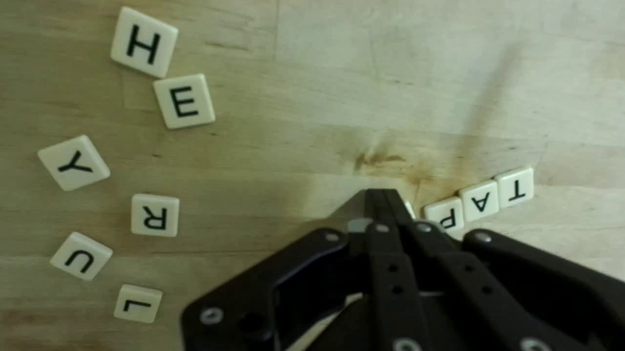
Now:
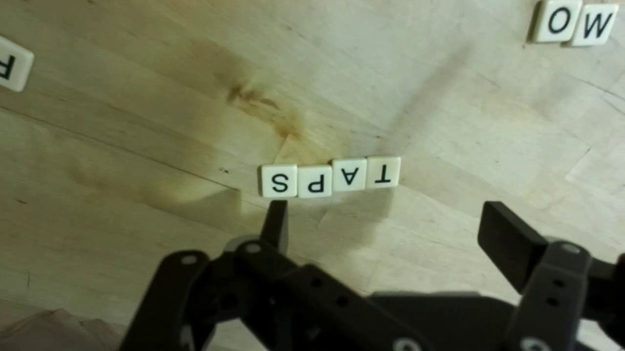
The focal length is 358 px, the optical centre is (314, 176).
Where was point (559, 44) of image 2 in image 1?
out of view
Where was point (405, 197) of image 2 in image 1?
[556, 196]
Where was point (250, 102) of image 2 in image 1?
[376, 164]
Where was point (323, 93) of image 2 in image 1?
[445, 129]
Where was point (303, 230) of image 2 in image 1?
hidden
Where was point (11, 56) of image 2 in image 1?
[164, 209]
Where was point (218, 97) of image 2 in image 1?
[345, 172]
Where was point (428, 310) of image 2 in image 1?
on the gripper
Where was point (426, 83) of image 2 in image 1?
[551, 75]
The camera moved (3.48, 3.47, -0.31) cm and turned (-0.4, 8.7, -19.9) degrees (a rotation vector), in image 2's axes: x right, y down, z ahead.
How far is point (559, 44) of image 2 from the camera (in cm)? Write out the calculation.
Same point in image 1: out of view, so can't triangulate
Depth ≈ 17.9 cm
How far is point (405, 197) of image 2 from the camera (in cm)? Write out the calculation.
Same point in image 1: (556, 196)
Lens distortion: small
Without the rotation = (556, 196) rotated by (0.4, -8.7, 19.9) degrees = (466, 258)
Parallax in x = 466 - 405 = 61 px
Pixels from centre = 466 - 314 = 152 px
Depth = (focal length · move right - pixels from centre · move ahead) / parallax = (358 · 3.48 - 152 · (-0.31)) / 61 = (1245.84 - (-47.12)) / 61 = 1292.96 / 61 = 21.2 cm
